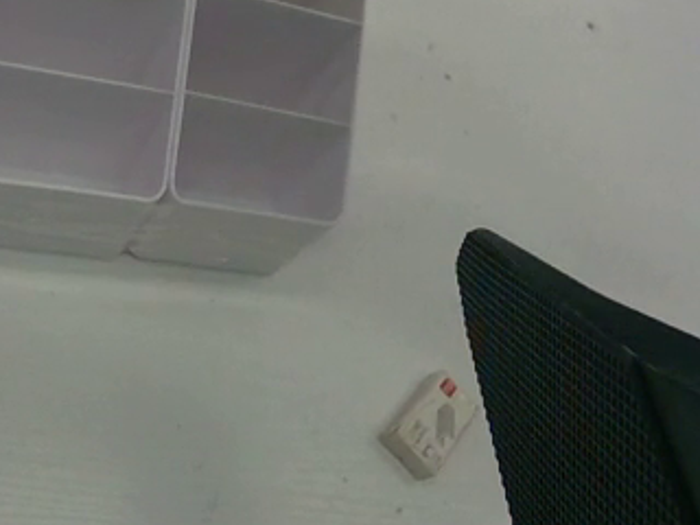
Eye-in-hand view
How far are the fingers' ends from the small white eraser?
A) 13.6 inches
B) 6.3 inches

A

